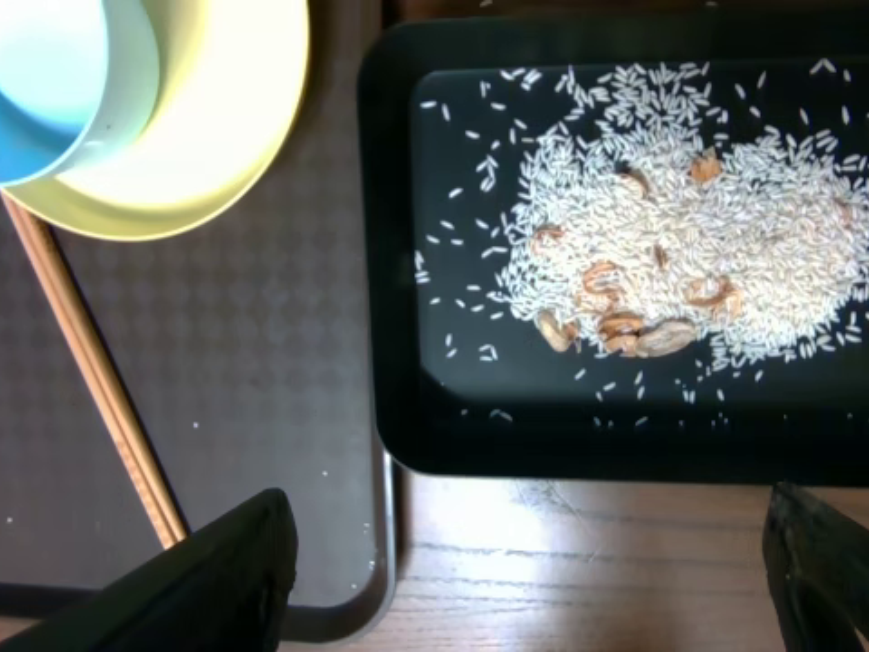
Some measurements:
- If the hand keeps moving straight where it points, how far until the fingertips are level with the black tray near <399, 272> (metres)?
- 0.185 m
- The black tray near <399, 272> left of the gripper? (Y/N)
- Y
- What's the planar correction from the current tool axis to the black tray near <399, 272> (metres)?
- 0.056 m to the left and 0.021 m down
